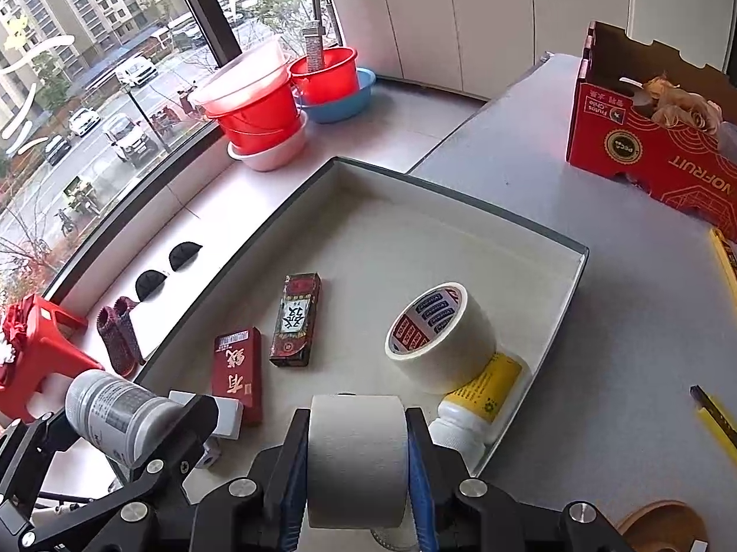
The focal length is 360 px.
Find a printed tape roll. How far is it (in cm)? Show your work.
Location: (441, 341)
Opposite edges: (406, 375), (479, 307)
Span in pixels = sqrt((479 - 406)^2 + (375 - 307)^2) = 100 px
True span ≈ 4.8 cm
Distance = focal length * true span / span in pixels = 360 * 4.8 / 100 = 17.3 cm
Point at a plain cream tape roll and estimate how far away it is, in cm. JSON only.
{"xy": [356, 469], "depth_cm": 10.5}
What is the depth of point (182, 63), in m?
1.04
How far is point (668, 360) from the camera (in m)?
0.17
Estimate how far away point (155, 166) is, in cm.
120.4
